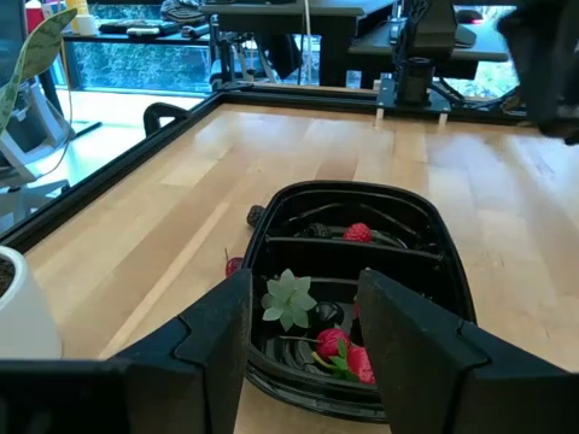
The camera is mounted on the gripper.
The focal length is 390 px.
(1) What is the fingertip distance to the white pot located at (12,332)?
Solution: Roughly 7.7in.
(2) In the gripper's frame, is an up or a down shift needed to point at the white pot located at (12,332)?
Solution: Down.
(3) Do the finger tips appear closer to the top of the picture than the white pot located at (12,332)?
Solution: Yes.
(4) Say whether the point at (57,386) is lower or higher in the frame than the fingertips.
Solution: Lower.
